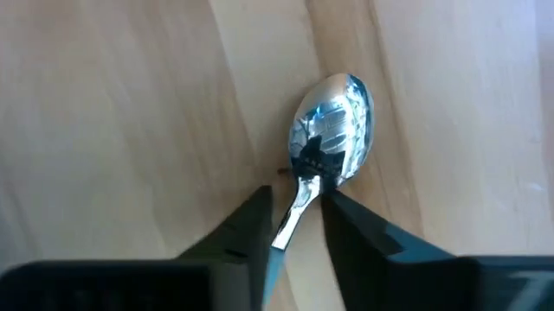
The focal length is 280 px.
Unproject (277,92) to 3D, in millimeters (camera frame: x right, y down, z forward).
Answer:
(0, -19, 87)

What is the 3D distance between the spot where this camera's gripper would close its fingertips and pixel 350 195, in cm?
2.2

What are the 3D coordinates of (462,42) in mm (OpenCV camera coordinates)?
(59, -35, 88)

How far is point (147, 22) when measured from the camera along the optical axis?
0.258 ft

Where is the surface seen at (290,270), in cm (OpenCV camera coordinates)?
(0.5, 4.2, 10.2)

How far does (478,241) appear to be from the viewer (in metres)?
0.11

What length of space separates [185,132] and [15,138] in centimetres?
5.0

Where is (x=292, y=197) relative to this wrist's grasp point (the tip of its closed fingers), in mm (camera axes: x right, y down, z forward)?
(-5, -4, -17)

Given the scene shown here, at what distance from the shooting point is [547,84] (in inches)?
3.72

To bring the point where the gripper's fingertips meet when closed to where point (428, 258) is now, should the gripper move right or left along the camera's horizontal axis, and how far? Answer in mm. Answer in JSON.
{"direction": "right", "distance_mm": 21}

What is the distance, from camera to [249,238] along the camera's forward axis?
0.217 feet

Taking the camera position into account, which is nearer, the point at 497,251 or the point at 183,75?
the point at 183,75

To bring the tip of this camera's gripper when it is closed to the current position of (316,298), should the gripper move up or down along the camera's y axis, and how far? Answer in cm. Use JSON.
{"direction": "down", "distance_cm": 3.6}

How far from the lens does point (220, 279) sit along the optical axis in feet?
0.11

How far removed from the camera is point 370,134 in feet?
0.27

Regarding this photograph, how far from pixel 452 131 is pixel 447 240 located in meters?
0.04

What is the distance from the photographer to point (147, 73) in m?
0.08

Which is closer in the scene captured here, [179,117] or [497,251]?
[179,117]

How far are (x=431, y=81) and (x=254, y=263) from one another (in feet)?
0.26

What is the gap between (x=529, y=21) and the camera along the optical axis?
0.292 ft

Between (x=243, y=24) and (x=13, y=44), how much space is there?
2.51 inches

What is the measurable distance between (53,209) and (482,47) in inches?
5.64

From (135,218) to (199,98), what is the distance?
43 mm

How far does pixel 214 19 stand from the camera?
3.12 inches
